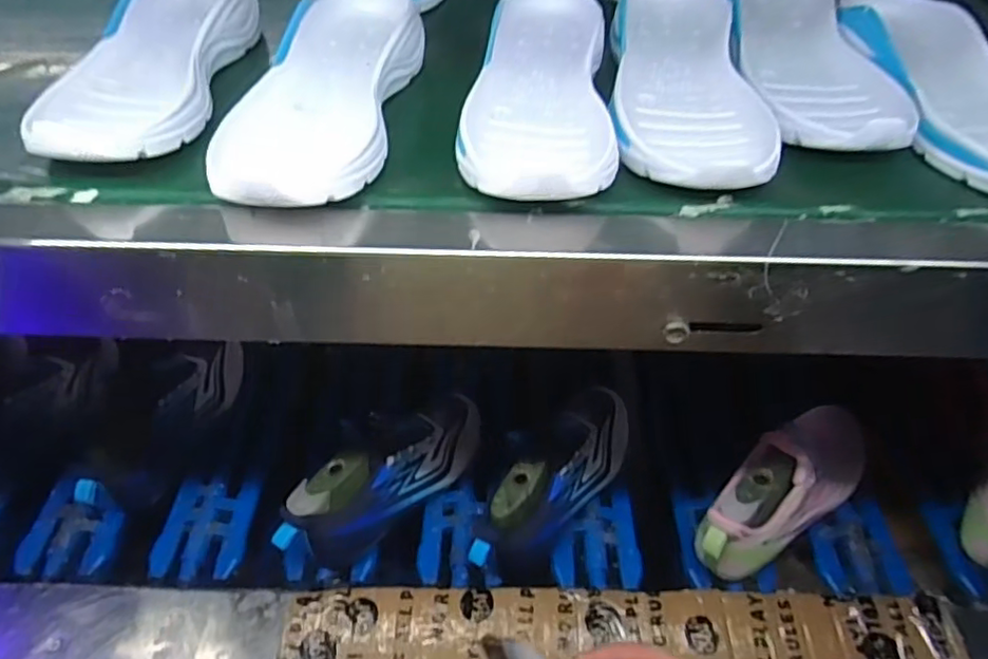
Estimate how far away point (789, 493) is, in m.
0.62
